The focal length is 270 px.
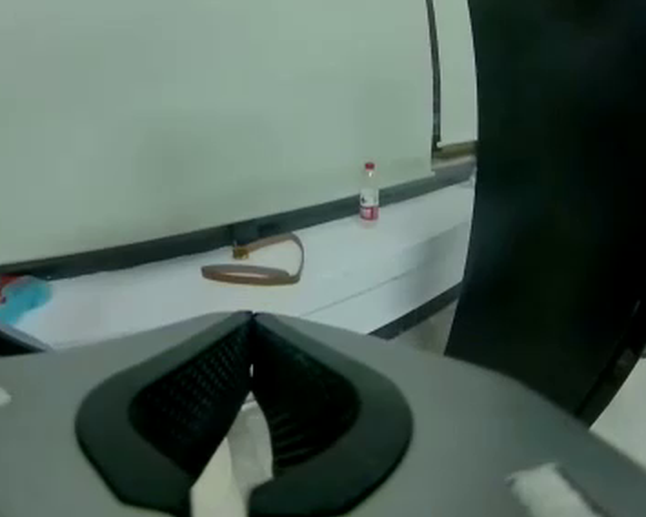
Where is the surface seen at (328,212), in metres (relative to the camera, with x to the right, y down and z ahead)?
(0.023, -0.168, 1.016)

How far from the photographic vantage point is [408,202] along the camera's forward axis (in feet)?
3.856

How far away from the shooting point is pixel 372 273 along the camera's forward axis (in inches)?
32.24

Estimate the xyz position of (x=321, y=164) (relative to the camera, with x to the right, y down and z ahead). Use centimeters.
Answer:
(0.1, -28.5, 81.8)

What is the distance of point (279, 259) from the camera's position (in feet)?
2.613

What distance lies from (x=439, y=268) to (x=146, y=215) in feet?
3.199

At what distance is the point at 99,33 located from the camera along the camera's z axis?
341 mm

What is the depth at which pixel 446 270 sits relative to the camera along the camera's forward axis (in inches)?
41.77

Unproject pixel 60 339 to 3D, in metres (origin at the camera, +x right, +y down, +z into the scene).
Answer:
(-0.536, 0.218, 0.436)

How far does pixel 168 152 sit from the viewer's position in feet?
1.850

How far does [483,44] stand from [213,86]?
611 millimetres

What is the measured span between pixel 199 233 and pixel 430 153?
945mm

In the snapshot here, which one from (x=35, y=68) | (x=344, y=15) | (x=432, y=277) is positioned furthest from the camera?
(x=432, y=277)

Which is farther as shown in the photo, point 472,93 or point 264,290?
point 472,93

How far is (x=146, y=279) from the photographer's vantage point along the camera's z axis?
663 mm

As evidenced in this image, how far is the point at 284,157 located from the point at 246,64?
283 mm

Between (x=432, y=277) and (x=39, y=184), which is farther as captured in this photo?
(x=432, y=277)

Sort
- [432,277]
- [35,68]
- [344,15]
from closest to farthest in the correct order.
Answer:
[35,68], [344,15], [432,277]

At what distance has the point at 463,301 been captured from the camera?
67.7 centimetres

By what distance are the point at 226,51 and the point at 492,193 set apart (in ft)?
2.281

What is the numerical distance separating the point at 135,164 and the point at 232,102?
0.299 m

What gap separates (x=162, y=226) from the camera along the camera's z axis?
0.638 m

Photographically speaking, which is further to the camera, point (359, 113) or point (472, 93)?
point (472, 93)
